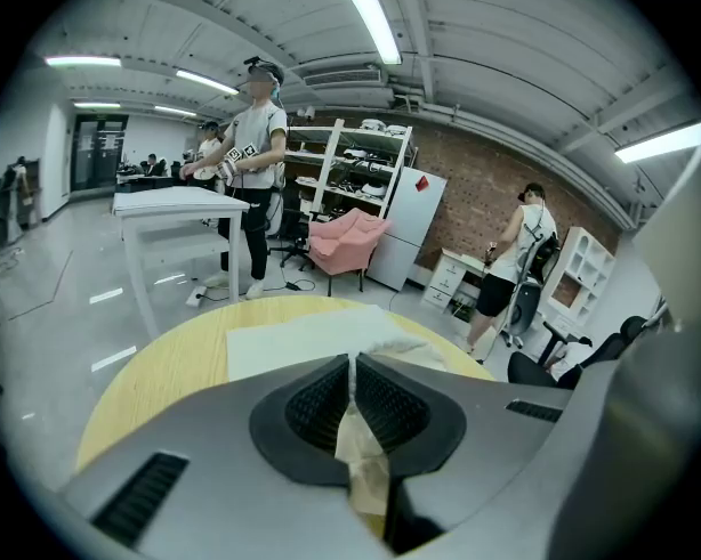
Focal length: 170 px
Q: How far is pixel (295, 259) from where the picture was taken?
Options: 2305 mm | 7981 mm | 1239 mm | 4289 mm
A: 2305 mm
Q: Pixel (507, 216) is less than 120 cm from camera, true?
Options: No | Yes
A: No
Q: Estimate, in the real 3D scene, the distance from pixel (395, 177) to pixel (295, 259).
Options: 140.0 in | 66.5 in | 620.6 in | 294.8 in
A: 66.5 in
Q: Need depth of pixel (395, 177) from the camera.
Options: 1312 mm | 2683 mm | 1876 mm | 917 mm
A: 1876 mm
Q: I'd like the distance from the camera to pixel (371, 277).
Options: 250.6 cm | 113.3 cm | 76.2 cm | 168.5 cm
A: 250.6 cm
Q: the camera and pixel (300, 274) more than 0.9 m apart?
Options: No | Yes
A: Yes
